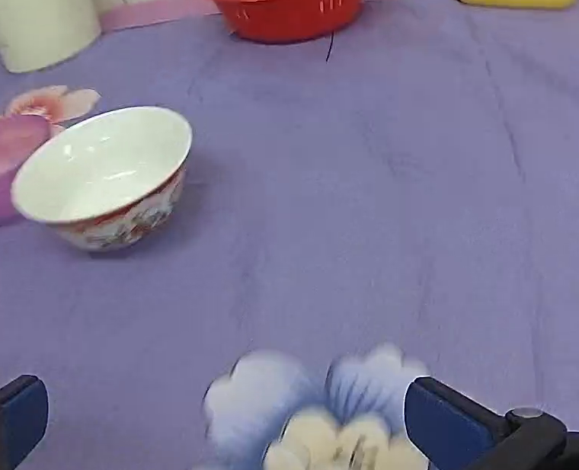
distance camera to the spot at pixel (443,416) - 11 centimetres
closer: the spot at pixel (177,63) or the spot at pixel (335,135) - the spot at pixel (335,135)
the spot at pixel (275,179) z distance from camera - 36 centimetres
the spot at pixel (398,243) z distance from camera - 30 centimetres
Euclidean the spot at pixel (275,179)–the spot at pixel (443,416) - 26 centimetres
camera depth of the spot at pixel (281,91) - 45 centimetres
